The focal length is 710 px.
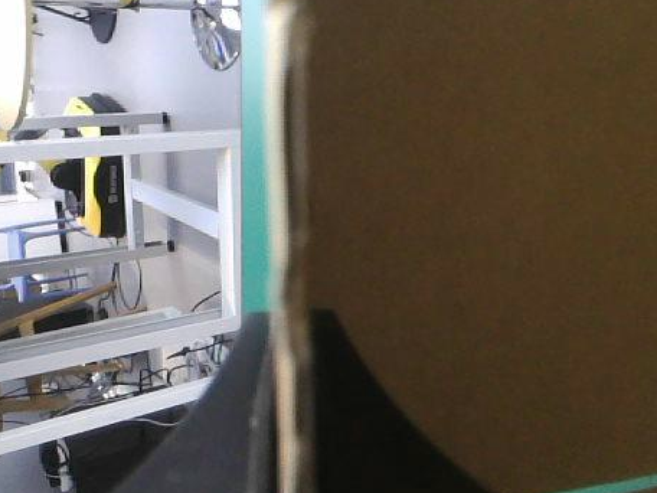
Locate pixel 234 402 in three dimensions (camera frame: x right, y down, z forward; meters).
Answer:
(-0.012, 0.019, 0.089)

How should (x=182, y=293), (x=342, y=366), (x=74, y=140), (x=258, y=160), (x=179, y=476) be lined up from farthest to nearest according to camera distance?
(x=182, y=293)
(x=74, y=140)
(x=258, y=160)
(x=342, y=366)
(x=179, y=476)

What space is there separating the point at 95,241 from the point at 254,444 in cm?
382.9

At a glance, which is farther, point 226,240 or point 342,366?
point 226,240

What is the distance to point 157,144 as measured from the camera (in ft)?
6.596

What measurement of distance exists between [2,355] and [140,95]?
5.343 ft

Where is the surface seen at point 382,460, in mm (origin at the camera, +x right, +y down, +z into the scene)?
(5, 22, 77)

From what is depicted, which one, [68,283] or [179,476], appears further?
[68,283]

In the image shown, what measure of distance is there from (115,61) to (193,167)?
1013 mm

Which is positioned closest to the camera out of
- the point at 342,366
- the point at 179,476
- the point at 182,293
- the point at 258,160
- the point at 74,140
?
the point at 179,476

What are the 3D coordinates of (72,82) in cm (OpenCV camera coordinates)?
(-149.4, -95.4, 403.2)

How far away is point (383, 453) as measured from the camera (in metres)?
0.079

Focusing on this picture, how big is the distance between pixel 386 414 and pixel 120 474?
2403 mm

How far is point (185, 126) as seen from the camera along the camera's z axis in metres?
2.851

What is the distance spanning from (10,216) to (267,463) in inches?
154.87

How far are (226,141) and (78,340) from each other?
0.731 m

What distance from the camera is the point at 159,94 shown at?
3.033 m

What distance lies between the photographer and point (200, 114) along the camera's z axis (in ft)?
8.923

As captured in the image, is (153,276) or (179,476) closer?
(179,476)

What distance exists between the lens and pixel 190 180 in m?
2.832

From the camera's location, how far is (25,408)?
3349 millimetres

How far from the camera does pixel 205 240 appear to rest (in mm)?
2835

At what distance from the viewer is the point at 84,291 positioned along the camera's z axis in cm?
365.1
